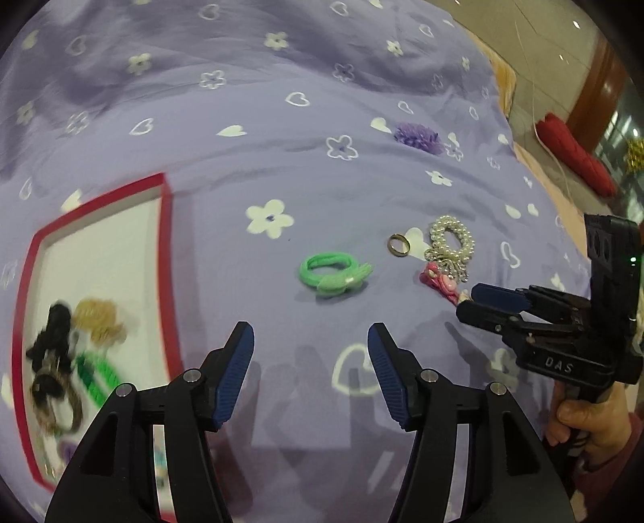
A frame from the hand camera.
more distant: the point at (x=322, y=165) or the point at (x=131, y=272): the point at (x=322, y=165)
more distant: the point at (x=314, y=386) or the point at (x=182, y=122): the point at (x=182, y=122)
the point at (x=494, y=198) depth estimate: 0.30m
the point at (x=228, y=62) z distance from camera: 0.30m
depth to the point at (x=455, y=189): 0.29m
the point at (x=322, y=165) / the point at (x=314, y=386) distance: 0.23m
